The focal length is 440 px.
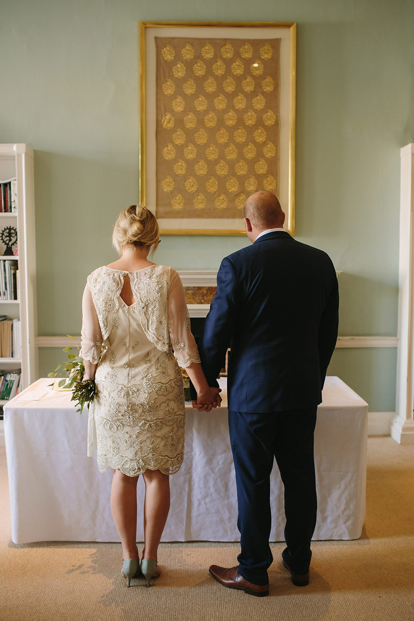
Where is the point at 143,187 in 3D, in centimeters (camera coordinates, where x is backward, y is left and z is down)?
(-378, 54, -105)

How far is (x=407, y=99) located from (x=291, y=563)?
374cm

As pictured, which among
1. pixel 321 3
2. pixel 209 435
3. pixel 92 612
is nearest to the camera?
pixel 92 612

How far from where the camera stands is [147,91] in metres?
3.74

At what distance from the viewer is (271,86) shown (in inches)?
148

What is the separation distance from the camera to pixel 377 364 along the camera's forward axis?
4.01 m

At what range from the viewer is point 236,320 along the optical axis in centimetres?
183

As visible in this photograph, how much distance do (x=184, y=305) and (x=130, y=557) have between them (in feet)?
3.81

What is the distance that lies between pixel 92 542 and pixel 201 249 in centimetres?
240

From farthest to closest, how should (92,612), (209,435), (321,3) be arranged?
(321,3) → (209,435) → (92,612)

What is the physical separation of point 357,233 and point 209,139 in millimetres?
1521

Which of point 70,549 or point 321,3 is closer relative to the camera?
point 70,549

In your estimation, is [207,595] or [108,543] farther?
[108,543]

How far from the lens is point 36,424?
2.28 m

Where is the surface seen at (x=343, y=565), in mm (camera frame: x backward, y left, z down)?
(-2174, -665, 1244)

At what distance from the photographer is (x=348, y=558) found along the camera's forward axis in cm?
223

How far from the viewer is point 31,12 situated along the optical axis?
145 inches

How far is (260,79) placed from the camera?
12.3 ft

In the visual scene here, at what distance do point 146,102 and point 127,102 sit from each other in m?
0.17

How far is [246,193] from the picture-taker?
3841 millimetres

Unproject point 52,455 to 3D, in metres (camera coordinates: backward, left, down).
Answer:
(-2.28, 0.79, 0.74)

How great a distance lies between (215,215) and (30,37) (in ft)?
6.99

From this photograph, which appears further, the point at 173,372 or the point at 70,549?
the point at 70,549
